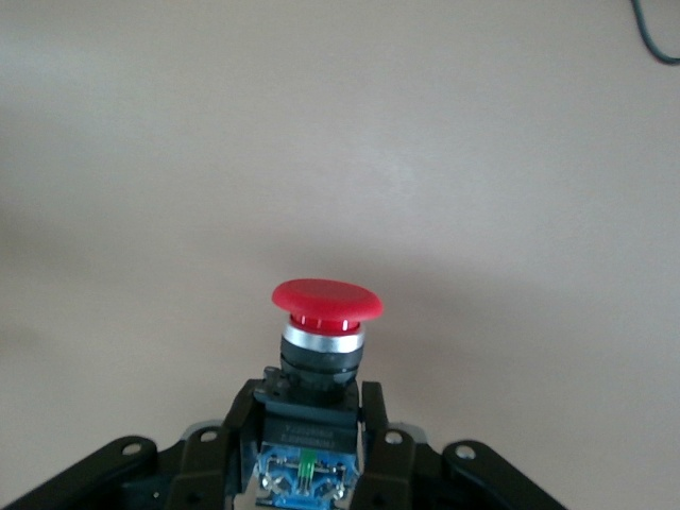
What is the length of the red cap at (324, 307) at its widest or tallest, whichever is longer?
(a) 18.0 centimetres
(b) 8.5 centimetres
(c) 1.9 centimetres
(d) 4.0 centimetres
(d) 4.0 centimetres
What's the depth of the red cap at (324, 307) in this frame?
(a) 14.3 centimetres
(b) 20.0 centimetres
(a) 14.3 centimetres
